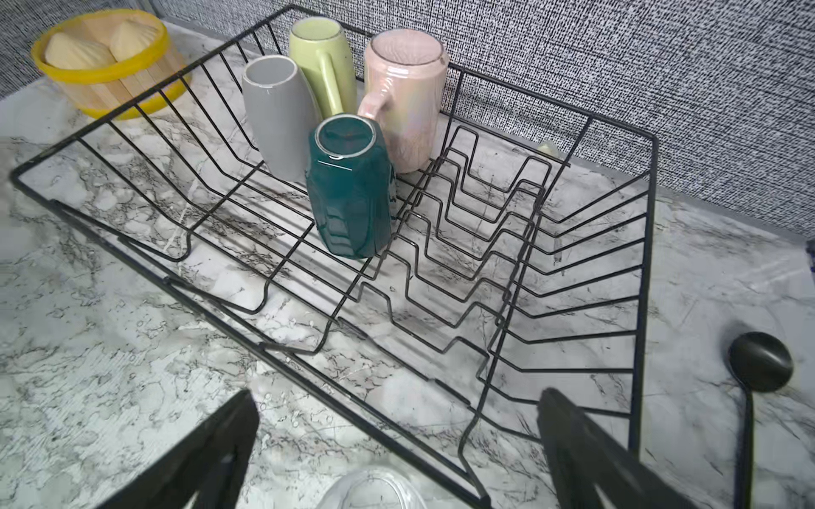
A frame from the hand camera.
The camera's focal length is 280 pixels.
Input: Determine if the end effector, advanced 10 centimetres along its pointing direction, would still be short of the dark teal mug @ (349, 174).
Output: Yes.
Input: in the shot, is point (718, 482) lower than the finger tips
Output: Yes.
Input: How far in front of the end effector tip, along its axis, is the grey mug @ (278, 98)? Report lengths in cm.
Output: 23.7 centimetres.
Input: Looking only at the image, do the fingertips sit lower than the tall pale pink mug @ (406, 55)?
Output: Yes.
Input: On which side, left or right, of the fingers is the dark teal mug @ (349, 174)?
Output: Left.
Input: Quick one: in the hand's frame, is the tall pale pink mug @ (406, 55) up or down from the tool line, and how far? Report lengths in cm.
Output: Up: 11.9 centimetres.
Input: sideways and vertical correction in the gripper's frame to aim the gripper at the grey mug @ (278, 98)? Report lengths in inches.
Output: Left: 4.5 inches; up: 3.4 inches.
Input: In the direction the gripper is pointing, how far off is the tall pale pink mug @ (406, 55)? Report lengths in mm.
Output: 254 millimetres.
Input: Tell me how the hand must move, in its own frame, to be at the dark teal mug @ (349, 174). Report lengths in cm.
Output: Left: 3.6 centimetres; up: 4.0 centimetres; forward: 14.3 centimetres.
